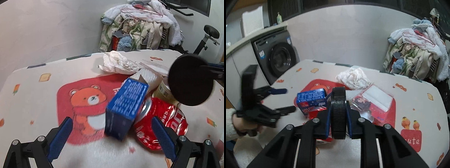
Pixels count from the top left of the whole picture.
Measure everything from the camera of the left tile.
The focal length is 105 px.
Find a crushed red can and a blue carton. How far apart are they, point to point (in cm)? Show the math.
Crushed red can: at (155, 111), depth ~ 17.0 cm
Blue carton: at (125, 107), depth ~ 13.4 cm
Difference across the image ~ 6.1 cm
Depth difference = 17.0 - 13.4 = 3.6 cm
Total distance = sqrt(difference across the image**2 + depth difference**2) = sqrt(6.1**2 + 3.6**2) = 7.1 cm
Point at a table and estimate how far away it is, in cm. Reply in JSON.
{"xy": [27, 93], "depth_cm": 23.3}
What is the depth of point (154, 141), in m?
0.153
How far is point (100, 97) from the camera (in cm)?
25.0
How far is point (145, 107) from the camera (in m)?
0.165
